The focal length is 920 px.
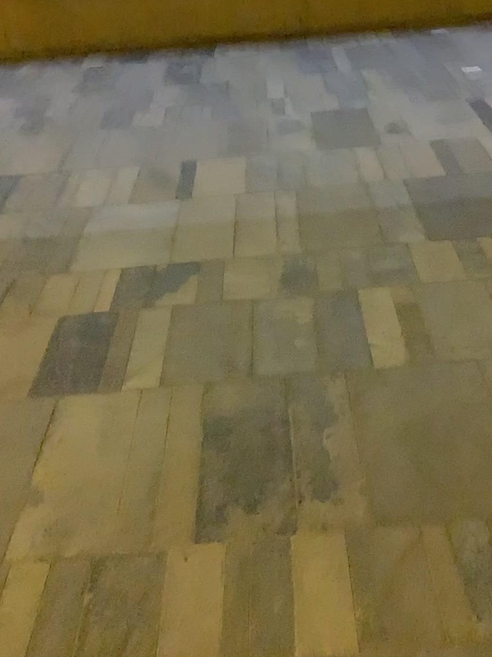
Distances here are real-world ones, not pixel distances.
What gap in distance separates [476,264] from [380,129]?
1475mm

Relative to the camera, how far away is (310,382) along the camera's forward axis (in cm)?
245

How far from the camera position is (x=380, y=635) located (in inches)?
67.5

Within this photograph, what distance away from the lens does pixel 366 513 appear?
6.53ft

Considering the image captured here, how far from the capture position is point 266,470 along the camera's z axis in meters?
2.15

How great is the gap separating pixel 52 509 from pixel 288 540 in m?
0.54

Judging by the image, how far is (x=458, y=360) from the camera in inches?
97.3

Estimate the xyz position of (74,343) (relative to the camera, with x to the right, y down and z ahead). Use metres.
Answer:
(-0.50, 0.04, 2.76)

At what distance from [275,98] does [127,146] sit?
96cm

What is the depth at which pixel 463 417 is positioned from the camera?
88.5 inches

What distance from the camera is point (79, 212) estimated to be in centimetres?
366

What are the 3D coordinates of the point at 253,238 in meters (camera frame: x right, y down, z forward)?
(0.03, -0.32, 3.28)

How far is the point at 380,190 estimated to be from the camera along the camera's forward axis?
3.56 meters

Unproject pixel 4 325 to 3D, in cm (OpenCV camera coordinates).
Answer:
(-73, -1, 289)

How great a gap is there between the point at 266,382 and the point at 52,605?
834 millimetres

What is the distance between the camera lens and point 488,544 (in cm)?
187
